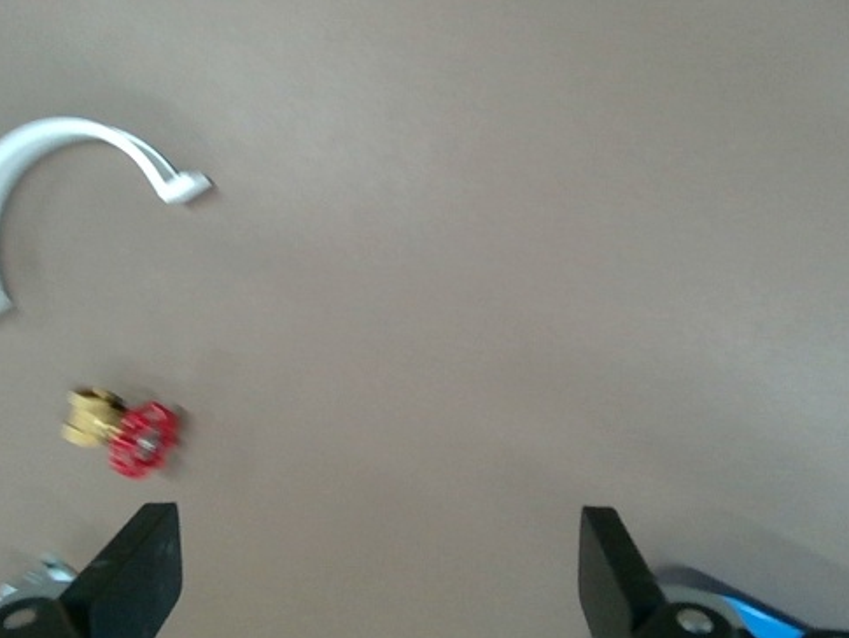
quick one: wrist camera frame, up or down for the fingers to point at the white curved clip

up

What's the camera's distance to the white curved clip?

46.4 cm

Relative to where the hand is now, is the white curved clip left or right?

left

